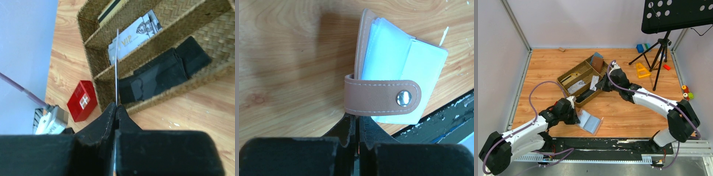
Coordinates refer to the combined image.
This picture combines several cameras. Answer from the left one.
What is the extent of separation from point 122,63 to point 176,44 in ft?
0.324

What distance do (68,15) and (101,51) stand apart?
9.18 inches

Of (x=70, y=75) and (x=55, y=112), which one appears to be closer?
(x=55, y=112)

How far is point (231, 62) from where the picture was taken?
0.533ft

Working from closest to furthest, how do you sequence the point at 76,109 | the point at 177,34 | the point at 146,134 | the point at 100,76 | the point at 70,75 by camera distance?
the point at 146,134 → the point at 177,34 → the point at 100,76 → the point at 76,109 → the point at 70,75

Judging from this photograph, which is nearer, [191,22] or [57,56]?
[191,22]

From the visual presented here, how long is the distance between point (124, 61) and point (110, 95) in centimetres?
9.2

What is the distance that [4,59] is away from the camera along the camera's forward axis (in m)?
0.558

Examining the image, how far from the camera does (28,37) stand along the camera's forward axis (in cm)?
58.2

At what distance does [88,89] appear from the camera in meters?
0.397

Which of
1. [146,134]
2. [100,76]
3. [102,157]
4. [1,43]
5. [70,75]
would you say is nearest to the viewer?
[146,134]

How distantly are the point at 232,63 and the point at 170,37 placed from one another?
0.104 metres

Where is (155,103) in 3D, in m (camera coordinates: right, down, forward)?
(0.063, 0.026, 0.267)

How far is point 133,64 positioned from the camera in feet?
1.004

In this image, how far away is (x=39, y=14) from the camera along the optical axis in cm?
58.0

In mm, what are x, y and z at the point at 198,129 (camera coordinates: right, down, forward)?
(126, 64, 242)

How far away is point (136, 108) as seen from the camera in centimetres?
25.4

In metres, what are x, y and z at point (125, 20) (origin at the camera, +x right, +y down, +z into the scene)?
(0.016, -0.131, 0.310)

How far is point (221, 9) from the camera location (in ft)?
0.681

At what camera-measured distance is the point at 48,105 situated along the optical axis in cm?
27.6

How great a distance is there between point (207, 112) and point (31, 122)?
69.3 centimetres

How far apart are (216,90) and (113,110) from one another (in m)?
0.180
